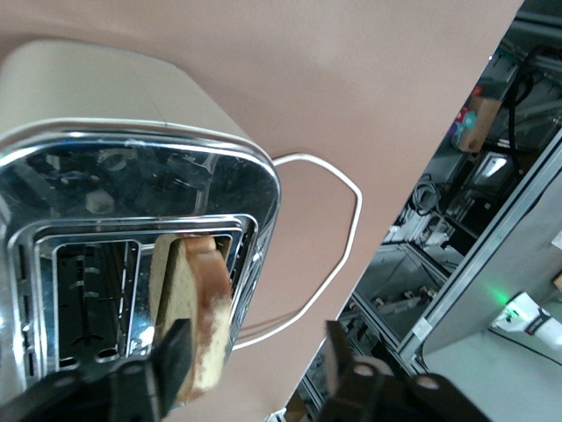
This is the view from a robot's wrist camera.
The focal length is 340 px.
The depth at the point at (512, 272) is 127.9 centimeters.
The depth at the bread at (198, 321) is 17.8 centimeters.
The depth at the point at (60, 242) is 15.6 centimeters.
